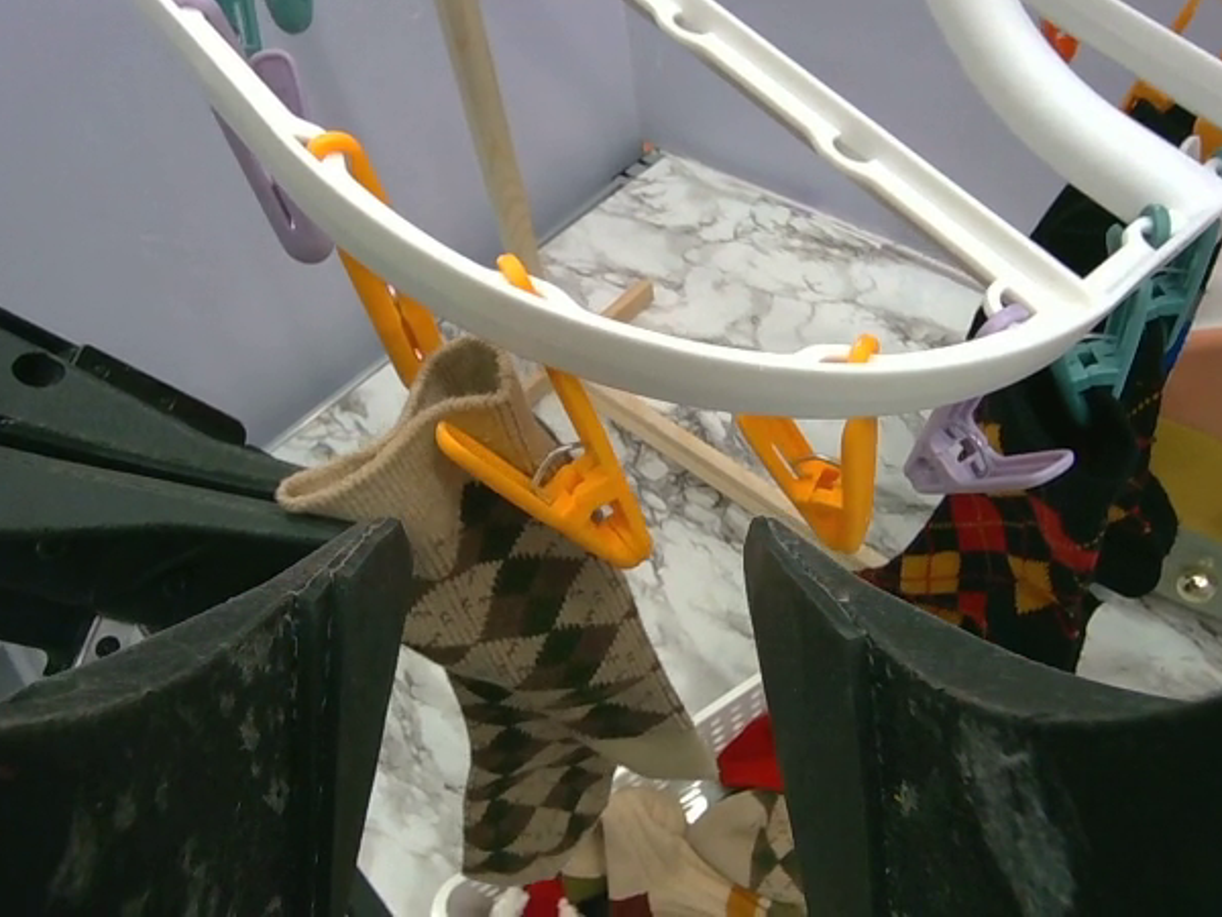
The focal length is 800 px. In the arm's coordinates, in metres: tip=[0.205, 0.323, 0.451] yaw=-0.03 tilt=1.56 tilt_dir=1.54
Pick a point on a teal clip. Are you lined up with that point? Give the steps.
Teal clip: at (292, 5)
Going straight down, the gripper lands at: (642, 765)
Error right in the picture ≈ -0.102 m
Error up in the picture ≈ 0.219 m
Picture right, in the arm's axes = (cos(yaw), sin(yaw)) = (cos(-0.03), sin(-0.03)) = (1.000, -0.030)
Picture up, in the arm's axes = (-sin(yaw), cos(yaw)) = (0.030, 1.000)
Move = error right × picture right + error up × picture up = -0.102 × (1.000, -0.030) + 0.219 × (0.030, 1.000) = (-0.095, 0.222) m
Goal = tip + move = (0.205, 0.323) + (-0.095, 0.222) = (0.110, 0.545) m
Length of the move = √((-0.095)² + 0.222²) = 0.241 m
Lined up (within 0.02 m)? 0.241 ≥ 0.02, so no
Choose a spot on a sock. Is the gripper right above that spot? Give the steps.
Sock: at (530, 622)
Going straight down, the gripper lands at: (642, 765)
Error right in the picture ≈ -0.020 m
Error up in the picture ≈ 0.011 m
Picture right, in the arm's axes = (cos(yaw), sin(yaw)) = (cos(-0.03), sin(-0.03)) = (1.000, -0.030)
Picture up, in the arm's axes = (-sin(yaw), cos(yaw)) = (0.030, 1.000)
Move = error right × picture right + error up × picture up = -0.020 × (1.000, -0.030) + 0.011 × (0.030, 1.000) = (-0.020, 0.012) m
Goal = tip + move = (0.205, 0.323) + (-0.020, 0.012) = (0.185, 0.335) m
Length of the move = √((-0.020)² + 0.012²) = 0.023 m
Lined up (within 0.02 m)? 0.023 ≥ 0.02, so no
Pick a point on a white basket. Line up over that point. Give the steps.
White basket: at (721, 722)
Going straight down, the gripper lands at: (642, 765)
Error right in the picture ≈ 0.030 m
Error up in the picture ≈ 0.096 m
Picture right, in the arm's axes = (cos(yaw), sin(yaw)) = (cos(-0.03), sin(-0.03)) = (1.000, -0.030)
Picture up, in the arm's axes = (-sin(yaw), cos(yaw)) = (0.030, 1.000)
Move = error right × picture right + error up × picture up = 0.030 × (1.000, -0.030) + 0.096 × (0.030, 1.000) = (0.033, 0.095) m
Goal = tip + move = (0.205, 0.323) + (0.033, 0.095) = (0.238, 0.418) m
Length of the move = √(0.033² + 0.095²) = 0.101 m
Lined up before the move (within 0.02 m)? 0.101 ≥ 0.02, so no
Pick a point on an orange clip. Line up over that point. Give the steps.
Orange clip: at (829, 494)
Going straight down, the gripper lands at: (642, 765)
Error right in the picture ≈ 0.057 m
Error up in the picture ≈ 0.036 m
Picture right, in the arm's axes = (cos(yaw), sin(yaw)) = (cos(-0.03), sin(-0.03)) = (1.000, -0.030)
Picture up, in the arm's axes = (-sin(yaw), cos(yaw)) = (0.030, 1.000)
Move = error right × picture right + error up × picture up = 0.057 × (1.000, -0.030) + 0.036 × (0.030, 1.000) = (0.058, 0.034) m
Goal = tip + move = (0.205, 0.323) + (0.058, 0.034) = (0.263, 0.357) m
Length of the move = √(0.058² + 0.034²) = 0.067 m
Lined up before the move (within 0.02 m)? 0.067 ≥ 0.02, so no
